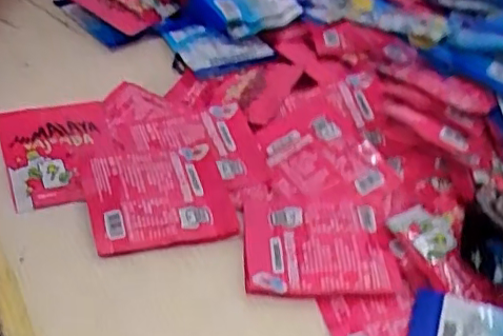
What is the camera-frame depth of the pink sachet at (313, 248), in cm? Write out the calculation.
Edge pixels: (244, 257), (395, 259)
Physical span parallel to the image plane ≈ 11.4 cm
Span in the image = sqrt((395 - 244)^2 + (259 - 257)^2) = 151 px
Focal length ≈ 620 px
Distance = focal length * physical span / span in the image = 620 * 11.4 / 151 = 46.8 cm
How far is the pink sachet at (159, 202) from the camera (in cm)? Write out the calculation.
Edge pixels: (86, 205), (234, 205)
Physical span parallel to the image plane ≈ 11.5 cm
Span in the image = 234 - 86 = 148 px
Distance = focal length * physical span / span in the image = 620 * 11.5 / 148 = 48.2 cm
